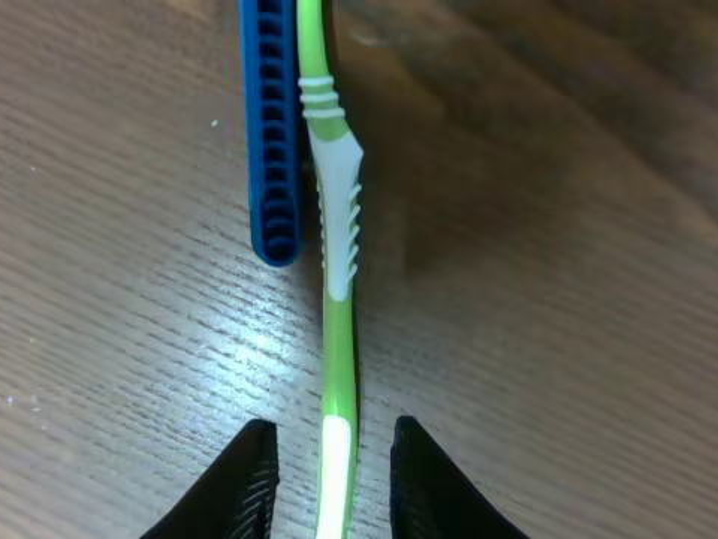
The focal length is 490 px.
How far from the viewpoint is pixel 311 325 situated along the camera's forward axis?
13.0 cm

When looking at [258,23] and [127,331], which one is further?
[127,331]

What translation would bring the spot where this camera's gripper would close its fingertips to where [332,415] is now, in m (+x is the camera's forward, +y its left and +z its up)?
(0.030, -0.002, -0.003)

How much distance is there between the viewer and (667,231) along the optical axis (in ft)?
0.401

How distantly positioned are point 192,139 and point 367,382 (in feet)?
0.258

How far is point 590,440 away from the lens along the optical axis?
0.448 feet

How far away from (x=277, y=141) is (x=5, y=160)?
7.6 cm

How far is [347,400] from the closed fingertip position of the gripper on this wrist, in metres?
0.031

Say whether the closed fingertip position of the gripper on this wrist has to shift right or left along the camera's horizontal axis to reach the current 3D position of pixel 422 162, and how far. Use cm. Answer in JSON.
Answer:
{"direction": "right", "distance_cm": 2.4}

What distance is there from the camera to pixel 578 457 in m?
0.138

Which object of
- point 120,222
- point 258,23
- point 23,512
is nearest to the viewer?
point 258,23

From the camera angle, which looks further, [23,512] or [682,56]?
[23,512]

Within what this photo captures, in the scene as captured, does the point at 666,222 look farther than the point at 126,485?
No

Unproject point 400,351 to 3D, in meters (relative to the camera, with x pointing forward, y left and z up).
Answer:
(0.131, -0.011, -0.022)

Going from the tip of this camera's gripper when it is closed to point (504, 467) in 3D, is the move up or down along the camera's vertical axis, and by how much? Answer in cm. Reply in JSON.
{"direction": "down", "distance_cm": 2.2}

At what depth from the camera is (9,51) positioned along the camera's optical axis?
11.4 cm

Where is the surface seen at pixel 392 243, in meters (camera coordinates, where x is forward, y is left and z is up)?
(0.124, -0.008, 0.007)

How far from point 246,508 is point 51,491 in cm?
11.8

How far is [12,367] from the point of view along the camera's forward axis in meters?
0.135

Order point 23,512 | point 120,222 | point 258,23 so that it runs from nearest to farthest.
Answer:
point 258,23, point 120,222, point 23,512

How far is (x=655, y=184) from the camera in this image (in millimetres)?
120

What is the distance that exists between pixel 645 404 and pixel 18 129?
0.180m

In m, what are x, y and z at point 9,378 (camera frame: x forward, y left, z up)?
(0.136, 0.104, -0.032)

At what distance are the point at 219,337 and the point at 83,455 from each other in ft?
0.200

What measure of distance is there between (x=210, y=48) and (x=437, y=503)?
10.7 centimetres

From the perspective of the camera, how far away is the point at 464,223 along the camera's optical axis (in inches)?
4.83

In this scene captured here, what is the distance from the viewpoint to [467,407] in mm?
135
